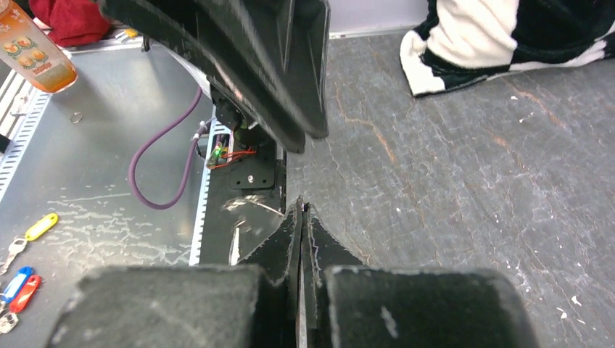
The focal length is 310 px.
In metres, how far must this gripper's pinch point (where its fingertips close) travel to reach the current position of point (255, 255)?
0.065

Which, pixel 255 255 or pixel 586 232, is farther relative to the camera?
pixel 586 232

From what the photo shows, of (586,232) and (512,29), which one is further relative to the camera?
(512,29)

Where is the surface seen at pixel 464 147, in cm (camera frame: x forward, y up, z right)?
(47.9, 4.2, 24.4)

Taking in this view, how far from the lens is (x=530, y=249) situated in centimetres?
40.1

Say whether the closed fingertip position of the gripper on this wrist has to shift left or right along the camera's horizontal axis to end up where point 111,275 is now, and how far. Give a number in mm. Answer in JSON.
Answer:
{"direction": "left", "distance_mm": 19}

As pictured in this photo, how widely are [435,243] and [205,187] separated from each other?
342 millimetres

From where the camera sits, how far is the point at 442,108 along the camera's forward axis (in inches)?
20.40

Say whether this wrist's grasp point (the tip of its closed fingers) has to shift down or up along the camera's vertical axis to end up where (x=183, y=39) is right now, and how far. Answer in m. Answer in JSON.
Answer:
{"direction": "up", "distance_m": 0.086}

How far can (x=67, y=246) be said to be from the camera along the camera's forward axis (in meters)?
0.457

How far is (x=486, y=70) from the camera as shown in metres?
0.517

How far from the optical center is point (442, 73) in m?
0.533

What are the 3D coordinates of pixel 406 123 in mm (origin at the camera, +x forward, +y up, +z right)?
(510, 84, 164)

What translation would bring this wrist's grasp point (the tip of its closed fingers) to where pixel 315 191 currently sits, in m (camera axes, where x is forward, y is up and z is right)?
(0.319, -0.007, 0.015)

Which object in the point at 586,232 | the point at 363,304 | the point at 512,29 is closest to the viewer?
the point at 363,304

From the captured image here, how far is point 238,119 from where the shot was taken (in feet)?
1.335

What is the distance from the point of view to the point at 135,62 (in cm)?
63.8

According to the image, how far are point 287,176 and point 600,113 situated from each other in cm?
49.7

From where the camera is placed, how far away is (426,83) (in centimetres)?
52.8

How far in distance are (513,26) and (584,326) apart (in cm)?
40.0

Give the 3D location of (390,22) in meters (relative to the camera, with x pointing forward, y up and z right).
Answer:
(0.631, 0.308, 0.171)

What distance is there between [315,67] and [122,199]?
442 millimetres

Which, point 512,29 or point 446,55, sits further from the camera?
point 446,55

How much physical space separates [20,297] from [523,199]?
27.65 inches

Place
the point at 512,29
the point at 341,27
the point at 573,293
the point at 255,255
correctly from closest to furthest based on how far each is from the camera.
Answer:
the point at 255,255 → the point at 573,293 → the point at 512,29 → the point at 341,27

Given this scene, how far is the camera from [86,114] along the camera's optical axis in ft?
1.902

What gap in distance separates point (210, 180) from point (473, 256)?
386 millimetres
